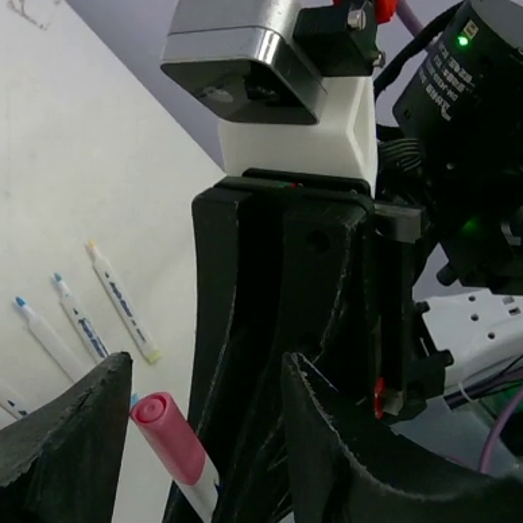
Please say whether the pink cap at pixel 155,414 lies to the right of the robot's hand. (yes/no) no
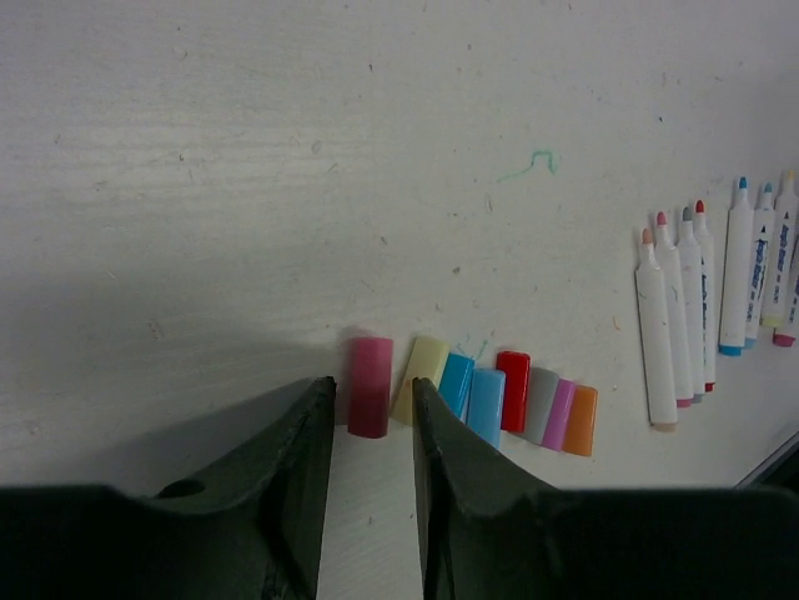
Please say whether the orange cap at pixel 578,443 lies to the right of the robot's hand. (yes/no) yes
